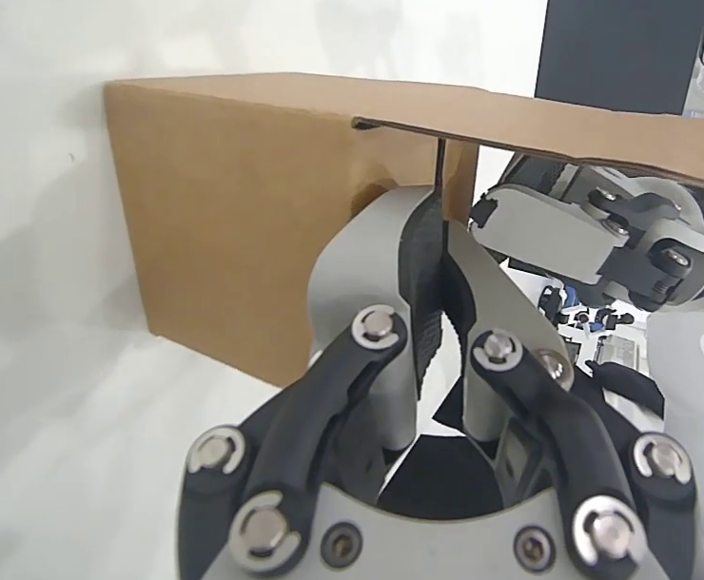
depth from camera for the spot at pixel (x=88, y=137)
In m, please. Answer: 0.130 m.
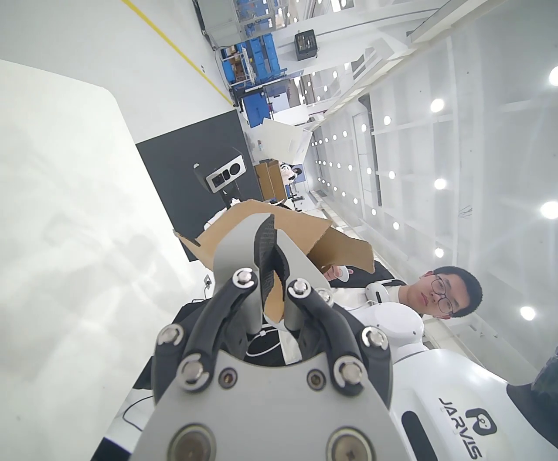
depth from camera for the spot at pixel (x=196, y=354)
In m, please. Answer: 0.064 m.
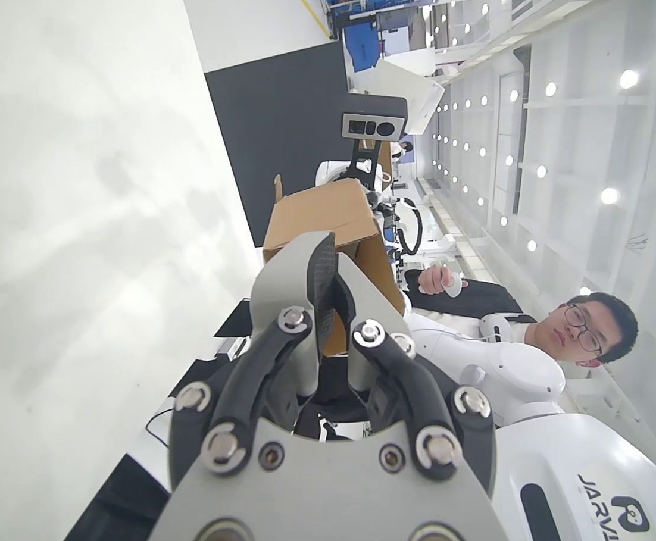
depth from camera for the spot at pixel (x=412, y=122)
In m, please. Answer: 1.091 m.
